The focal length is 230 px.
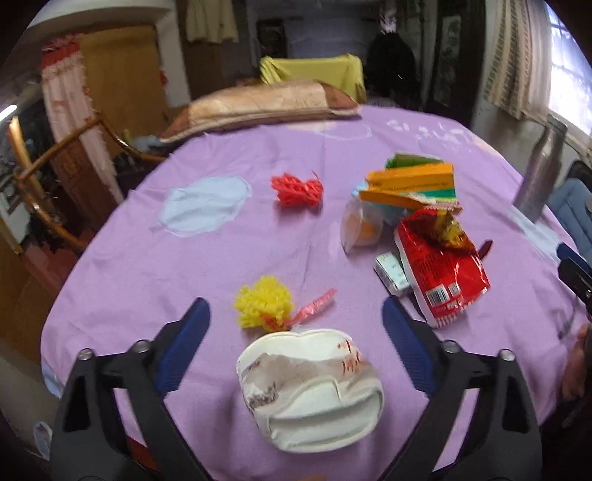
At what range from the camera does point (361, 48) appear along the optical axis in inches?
130.08

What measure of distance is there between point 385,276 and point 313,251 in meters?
0.084

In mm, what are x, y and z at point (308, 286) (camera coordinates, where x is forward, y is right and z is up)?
(218, 11, -47)

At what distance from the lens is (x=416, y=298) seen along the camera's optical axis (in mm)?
196

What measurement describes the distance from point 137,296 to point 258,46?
213.38 inches

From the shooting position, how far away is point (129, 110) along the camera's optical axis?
4.651ft

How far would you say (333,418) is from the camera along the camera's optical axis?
8.3 centimetres

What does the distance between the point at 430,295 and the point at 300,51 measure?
5.219 metres

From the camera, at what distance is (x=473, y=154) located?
0.437 metres

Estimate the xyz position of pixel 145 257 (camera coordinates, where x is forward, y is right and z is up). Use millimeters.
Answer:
(258, -203, -26)

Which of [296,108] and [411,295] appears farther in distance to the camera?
[296,108]

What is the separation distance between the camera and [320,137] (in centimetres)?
49.6

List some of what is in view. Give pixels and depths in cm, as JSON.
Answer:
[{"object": "pink wrapper", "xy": [314, 306], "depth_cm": 19.6}, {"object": "crushed white paper cup", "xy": [309, 388], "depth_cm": 9.5}, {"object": "purple tablecloth", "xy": [148, 266], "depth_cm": 24.5}, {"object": "orange plastic bag", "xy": [360, 229], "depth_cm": 22.4}, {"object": "small carton", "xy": [392, 273], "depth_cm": 20.0}, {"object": "red snack bag", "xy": [440, 266], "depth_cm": 16.7}]

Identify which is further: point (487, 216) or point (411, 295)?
point (487, 216)

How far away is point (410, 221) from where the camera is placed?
18.6cm

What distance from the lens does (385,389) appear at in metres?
0.141

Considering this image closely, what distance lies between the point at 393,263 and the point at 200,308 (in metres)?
0.177

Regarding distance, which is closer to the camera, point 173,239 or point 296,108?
point 173,239
